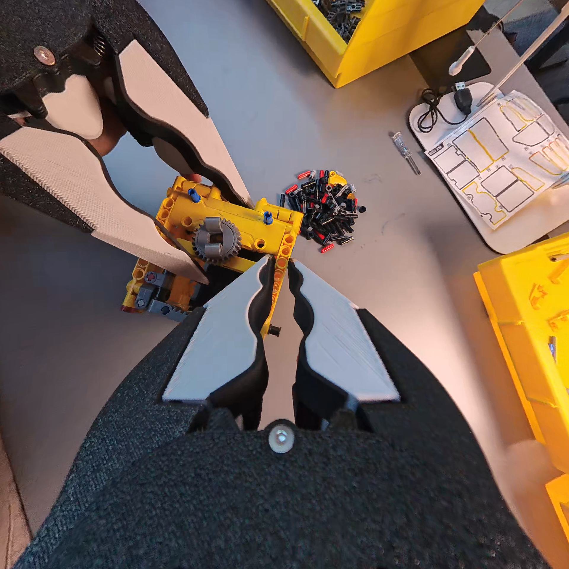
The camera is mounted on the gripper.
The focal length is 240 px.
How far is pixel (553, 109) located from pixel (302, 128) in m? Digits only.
0.390
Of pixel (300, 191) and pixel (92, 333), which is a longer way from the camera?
pixel (300, 191)
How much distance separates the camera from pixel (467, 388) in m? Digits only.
0.256
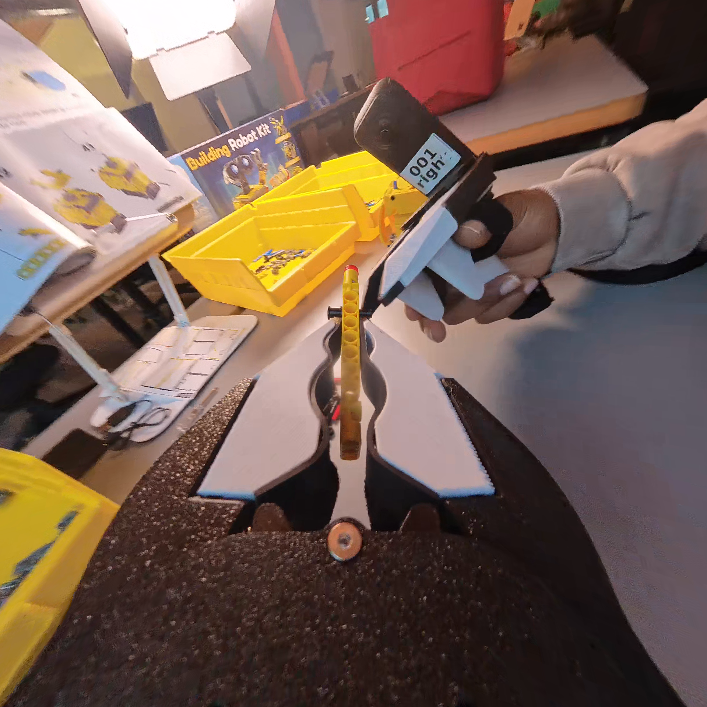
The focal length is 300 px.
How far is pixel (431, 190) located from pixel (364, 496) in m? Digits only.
0.253
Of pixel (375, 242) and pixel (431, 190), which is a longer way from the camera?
pixel (375, 242)
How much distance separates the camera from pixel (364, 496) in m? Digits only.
0.211
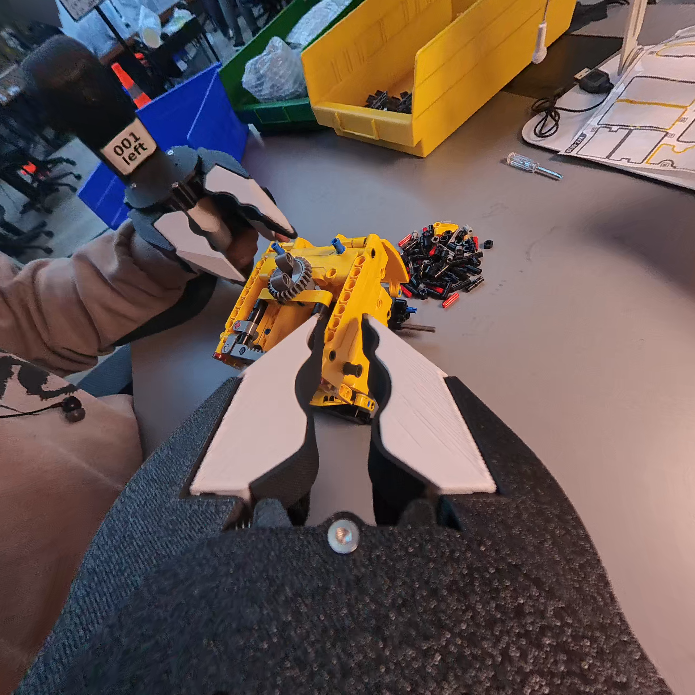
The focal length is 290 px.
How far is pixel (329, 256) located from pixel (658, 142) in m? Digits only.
0.299
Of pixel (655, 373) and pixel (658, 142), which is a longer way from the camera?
pixel (658, 142)
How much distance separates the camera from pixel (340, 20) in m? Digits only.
0.415
